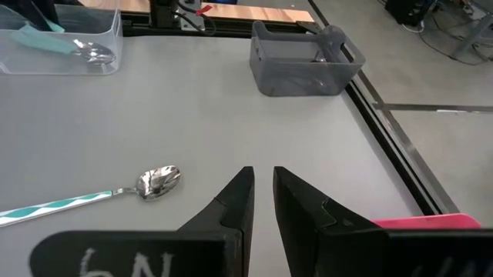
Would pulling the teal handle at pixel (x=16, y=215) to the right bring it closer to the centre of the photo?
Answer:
yes
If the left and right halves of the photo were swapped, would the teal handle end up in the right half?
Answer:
yes
